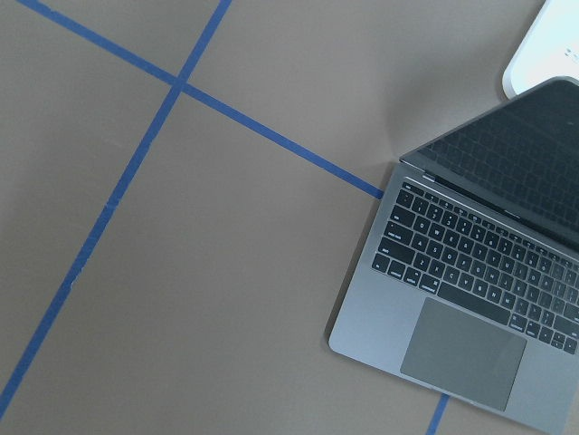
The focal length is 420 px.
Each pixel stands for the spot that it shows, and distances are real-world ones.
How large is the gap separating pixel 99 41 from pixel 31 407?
0.347 m

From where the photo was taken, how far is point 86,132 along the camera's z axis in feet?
1.309

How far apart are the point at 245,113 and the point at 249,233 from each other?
0.403 feet

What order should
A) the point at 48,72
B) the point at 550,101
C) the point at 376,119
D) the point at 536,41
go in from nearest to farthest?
the point at 550,101
the point at 48,72
the point at 376,119
the point at 536,41

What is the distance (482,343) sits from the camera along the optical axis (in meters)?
0.467

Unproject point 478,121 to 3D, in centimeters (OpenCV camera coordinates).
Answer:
(15.0, -7.7, 33.4)

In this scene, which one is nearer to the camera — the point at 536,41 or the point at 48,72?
the point at 48,72

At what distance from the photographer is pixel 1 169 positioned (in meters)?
0.382

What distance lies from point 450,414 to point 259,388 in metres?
0.217

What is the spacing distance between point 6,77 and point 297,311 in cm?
35.5

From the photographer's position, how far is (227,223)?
0.422 m

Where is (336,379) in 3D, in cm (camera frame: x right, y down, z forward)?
(4.9, 16.6, 43.7)

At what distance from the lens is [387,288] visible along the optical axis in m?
0.448

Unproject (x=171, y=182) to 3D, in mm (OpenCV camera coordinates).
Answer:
(-116, -36, 413)

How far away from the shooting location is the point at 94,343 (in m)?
0.391

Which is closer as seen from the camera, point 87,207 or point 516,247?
point 87,207

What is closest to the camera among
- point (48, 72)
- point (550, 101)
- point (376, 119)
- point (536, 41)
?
point (550, 101)

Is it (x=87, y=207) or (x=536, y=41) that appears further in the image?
(x=536, y=41)

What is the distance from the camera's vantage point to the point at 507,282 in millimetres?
477

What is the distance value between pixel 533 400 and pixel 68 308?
1.659ft

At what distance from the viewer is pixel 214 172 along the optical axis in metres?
0.422

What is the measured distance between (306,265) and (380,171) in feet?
0.432

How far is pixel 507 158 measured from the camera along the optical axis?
0.370 metres
